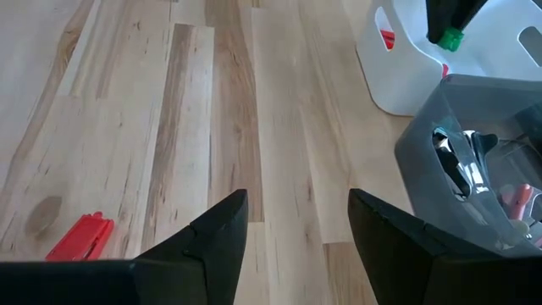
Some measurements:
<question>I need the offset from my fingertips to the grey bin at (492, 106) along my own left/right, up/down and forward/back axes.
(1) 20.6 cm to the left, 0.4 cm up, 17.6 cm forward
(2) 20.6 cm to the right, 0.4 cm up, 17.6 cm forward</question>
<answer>2</answer>
